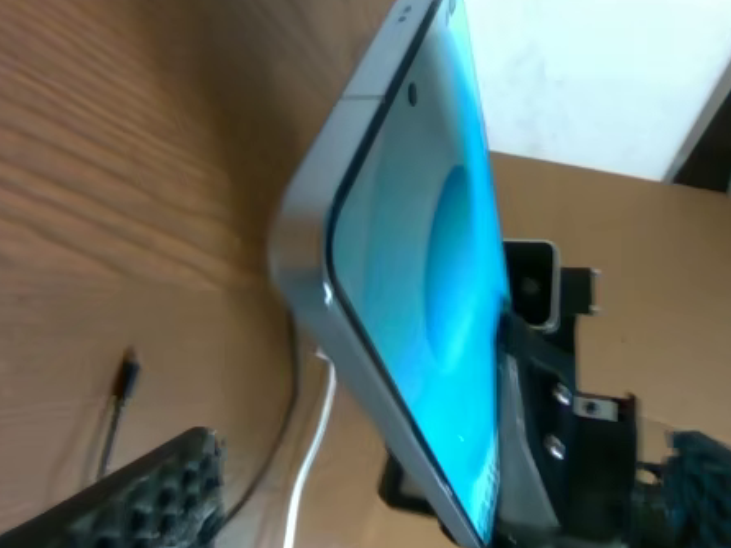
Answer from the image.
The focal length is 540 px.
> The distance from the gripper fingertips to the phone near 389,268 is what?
0.042 meters.
